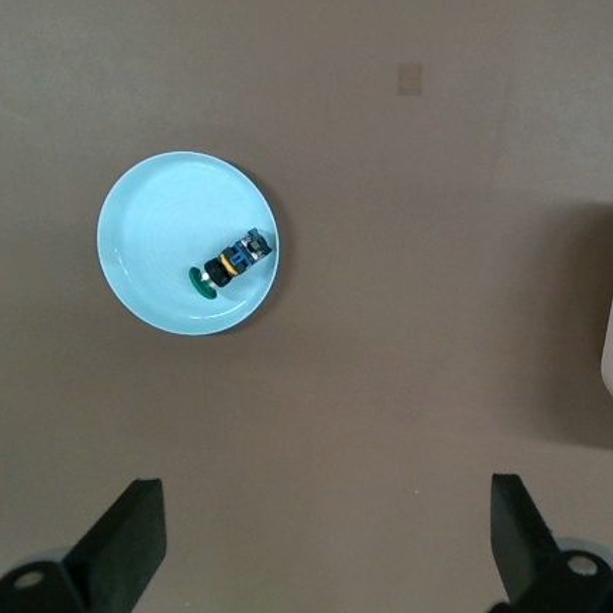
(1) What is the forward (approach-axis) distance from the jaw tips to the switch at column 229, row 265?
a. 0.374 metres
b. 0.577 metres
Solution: a
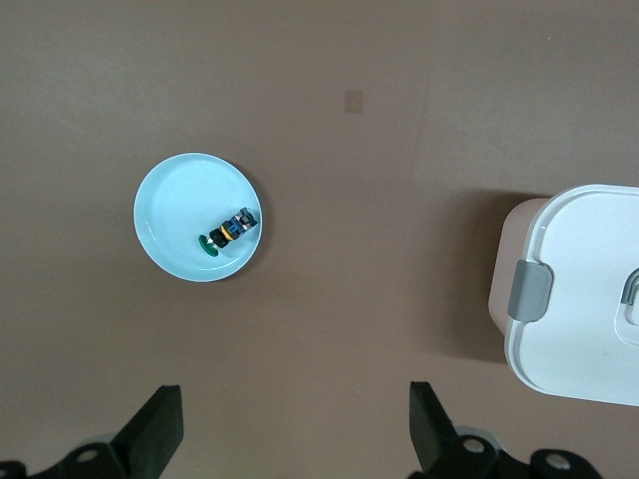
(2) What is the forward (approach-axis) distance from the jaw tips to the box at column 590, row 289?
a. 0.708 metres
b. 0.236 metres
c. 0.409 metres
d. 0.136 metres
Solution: b
